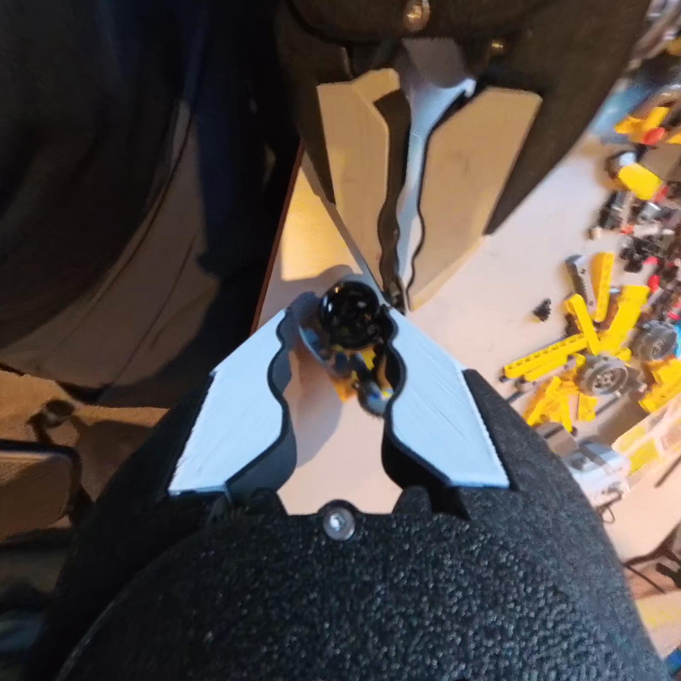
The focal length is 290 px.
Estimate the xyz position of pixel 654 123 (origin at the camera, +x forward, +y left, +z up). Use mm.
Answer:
(154, -169, 117)

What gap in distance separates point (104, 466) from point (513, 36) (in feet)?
3.91

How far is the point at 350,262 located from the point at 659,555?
3179mm

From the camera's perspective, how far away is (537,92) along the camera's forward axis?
68mm

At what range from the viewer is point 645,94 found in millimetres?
175

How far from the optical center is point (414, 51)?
9.0cm

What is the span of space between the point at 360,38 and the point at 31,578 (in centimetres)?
78.4

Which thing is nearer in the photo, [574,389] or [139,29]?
[139,29]

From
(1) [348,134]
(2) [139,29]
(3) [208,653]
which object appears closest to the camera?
(3) [208,653]

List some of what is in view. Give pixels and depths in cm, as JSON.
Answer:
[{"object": "black spoked wheel", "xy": [346, 316], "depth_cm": 13.6}]

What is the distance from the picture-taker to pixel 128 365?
242 mm

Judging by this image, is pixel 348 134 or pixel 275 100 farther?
pixel 275 100

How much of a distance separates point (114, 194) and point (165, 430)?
0.18m

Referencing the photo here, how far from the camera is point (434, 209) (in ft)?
0.33

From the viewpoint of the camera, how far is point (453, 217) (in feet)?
0.33

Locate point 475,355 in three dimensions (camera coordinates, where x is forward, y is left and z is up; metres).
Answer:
(0.221, -0.105, -0.012)

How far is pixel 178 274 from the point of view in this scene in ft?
0.74

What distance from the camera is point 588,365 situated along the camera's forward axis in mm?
242
